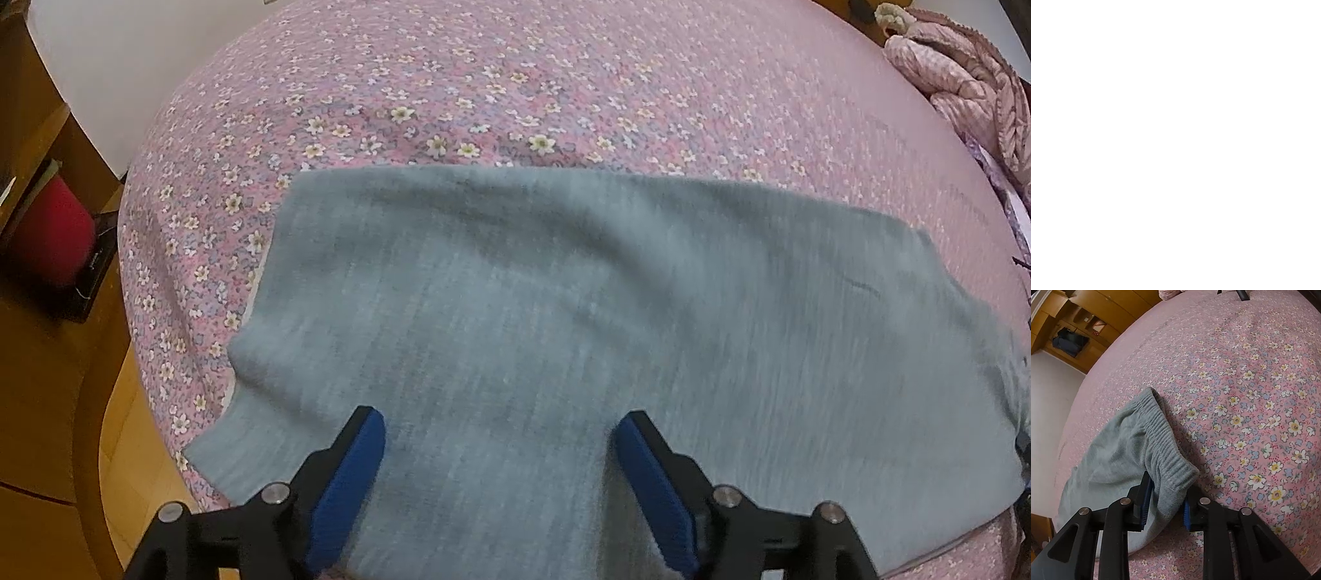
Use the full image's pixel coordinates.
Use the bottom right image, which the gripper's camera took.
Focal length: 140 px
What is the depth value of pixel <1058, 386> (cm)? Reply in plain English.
The estimated depth of pixel <1058, 386> from the camera is 200.5 centimetres.

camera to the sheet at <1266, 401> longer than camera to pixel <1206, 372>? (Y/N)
N

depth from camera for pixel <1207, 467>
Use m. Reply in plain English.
The camera is separated from pixel <1207, 467> by 0.100 metres.

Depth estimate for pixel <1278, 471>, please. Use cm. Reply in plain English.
From the lens, pixel <1278, 471> is about 6.8 centimetres away.

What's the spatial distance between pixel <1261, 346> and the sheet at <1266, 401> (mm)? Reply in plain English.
From pixel <1261, 346> to the sheet at <1266, 401> it is 76 millimetres.

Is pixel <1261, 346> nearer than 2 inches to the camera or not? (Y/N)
N

